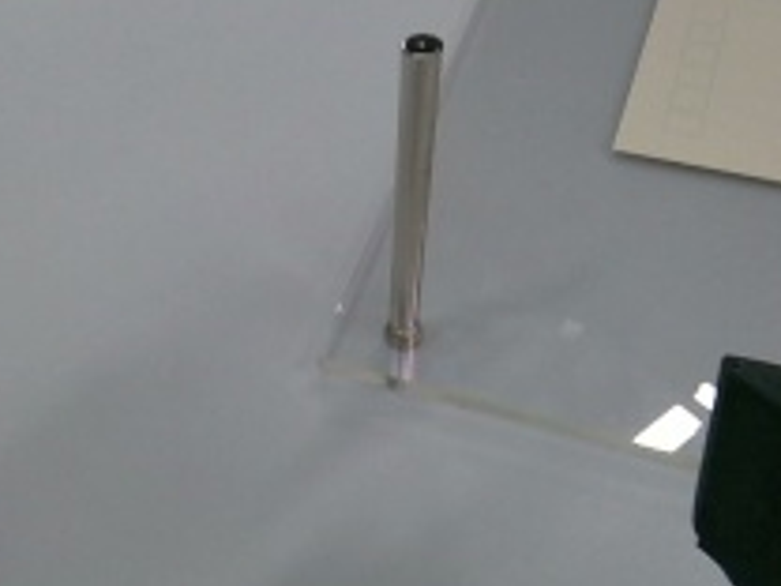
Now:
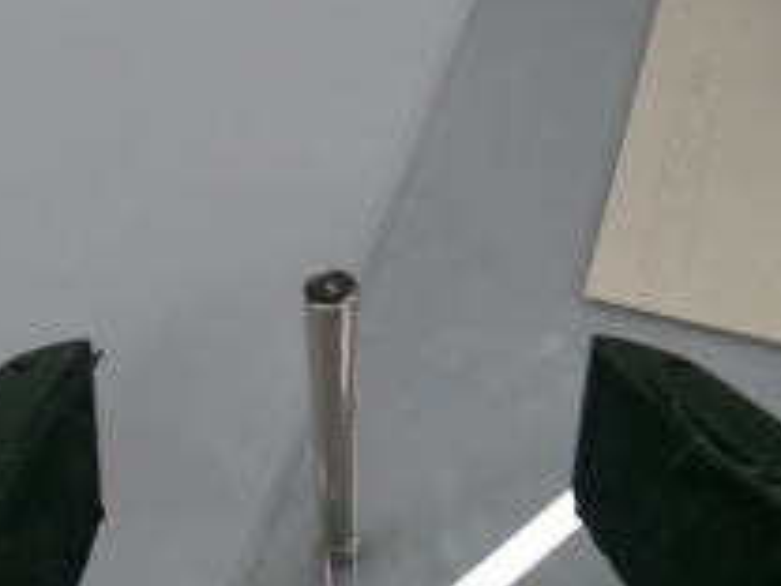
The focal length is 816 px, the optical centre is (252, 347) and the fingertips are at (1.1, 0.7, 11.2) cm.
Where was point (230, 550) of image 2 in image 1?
[312, 337]
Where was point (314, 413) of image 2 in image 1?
[398, 178]
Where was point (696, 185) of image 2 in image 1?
[712, 65]
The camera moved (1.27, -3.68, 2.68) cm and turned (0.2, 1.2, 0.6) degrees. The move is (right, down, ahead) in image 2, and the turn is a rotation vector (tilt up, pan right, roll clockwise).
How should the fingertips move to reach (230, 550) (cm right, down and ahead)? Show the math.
In image 1: (312, 337)
Lens distortion: small
With the camera's turn undone = (312, 337) rotated by (-0.2, -1.2, -0.6) degrees = (295, 339)
Shift in y = 339 − 550 = -211 px
Pixels from centre = 339 − 347 = -8 px
Depth = (focal length × move down − pixels from centre × move ahead) ÷ shift = (816 × (-3.68) − (-8) × 2.68) ÷ (-211) = (-3002.88 − (-21.44)) ÷ (-211) = -2981.44 ÷ (-211) = 14.1 cm
Right of the camera = (x − centre x) × depth ÷ focal length = (230 − 252) × 14.1 ÷ 816 = -0.4 cm
Down from the camera = (y − centre y) × depth ÷ focal length = (550 − 347) × 14.1 ÷ 816 = 3.5 cm
From the fingertips = (right, down, depth) − fingertips = (-0.4, 3.5, 14.1) − (1.1, 0.7, 11.2) = (-1.5, 2.8, 2.9) cm
If I closed now, would that point be between the fingertips? no
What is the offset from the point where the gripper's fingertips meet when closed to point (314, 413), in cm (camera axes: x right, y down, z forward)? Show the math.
In image 1: (398, 178)
Lens distortion: small
With the camera's turn undone = (398, 178) rotated by (-0.2, -1.2, -0.6) degrees = (379, 180)
Shift in y = 180 − 413 = -233 px
Pixels from centre = 180 − 347 = -167 px
Depth = (focal length × move down − pixels from centre × move ahead) ÷ shift = (816 × (-3.68) − (-167) × 2.68) ÷ (-233) = (-3002.88 − (-447.56)) ÷ (-233) = -2555.32 ÷ (-233) = 11.0 cm
Right of the camera = (x − centre x) × depth ÷ focal length = (314 − 252) × 11.0 ÷ 816 = 0.8 cm
Down from the camera = (y − centre y) × depth ÷ focal length = (413 − 347) × 11.0 ÷ 816 = 0.9 cm
From the fingertips = (right, down, depth) − fingertips = (0.8, 0.9, 11.0) − (1.1, 0.7, 11.2) = (-0.3, 0.2, -0.2) cm
If I closed now, would that point be between the fingertips? yes
